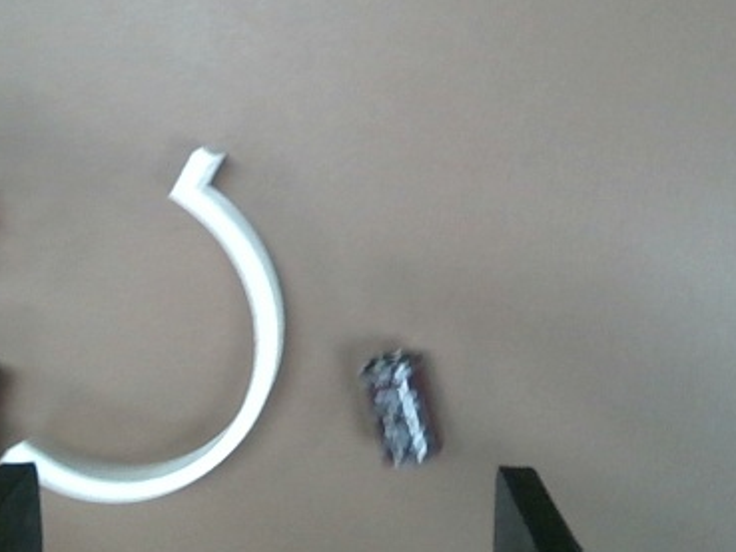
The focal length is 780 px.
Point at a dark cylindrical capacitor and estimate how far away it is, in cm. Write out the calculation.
Position in the image: (395, 381)
Edges: (387, 352), (415, 464)
Apparent size = √((415 − 387)² + (464 − 352)²) = 115 px
Real size ≈ 5.5 cm
Depth = focal length × real size ÷ apparent size = 780 × 5.5 ÷ 115 = 37.3 cm
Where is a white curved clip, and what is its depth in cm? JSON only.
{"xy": [80, 477], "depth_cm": 37.6}
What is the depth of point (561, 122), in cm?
36.2
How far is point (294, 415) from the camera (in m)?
0.386
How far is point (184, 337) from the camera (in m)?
0.389
